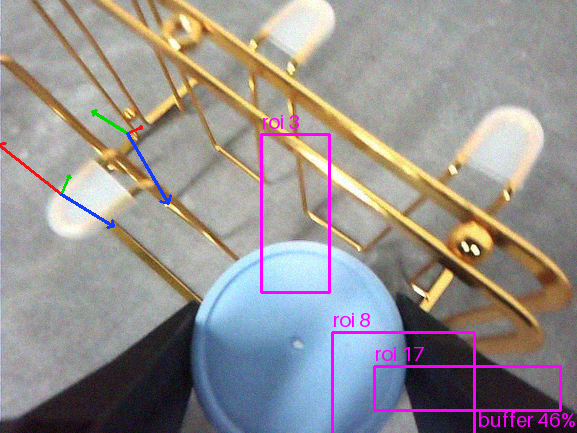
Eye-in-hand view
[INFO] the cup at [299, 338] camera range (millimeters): 108
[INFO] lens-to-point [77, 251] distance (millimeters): 271
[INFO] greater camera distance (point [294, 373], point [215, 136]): point [215, 136]
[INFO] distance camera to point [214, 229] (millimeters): 272
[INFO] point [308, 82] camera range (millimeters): 303
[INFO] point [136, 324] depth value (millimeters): 255
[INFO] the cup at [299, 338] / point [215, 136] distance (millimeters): 215
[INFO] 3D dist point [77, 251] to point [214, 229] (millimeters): 92
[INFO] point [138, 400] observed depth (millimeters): 80
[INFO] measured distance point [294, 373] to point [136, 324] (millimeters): 181
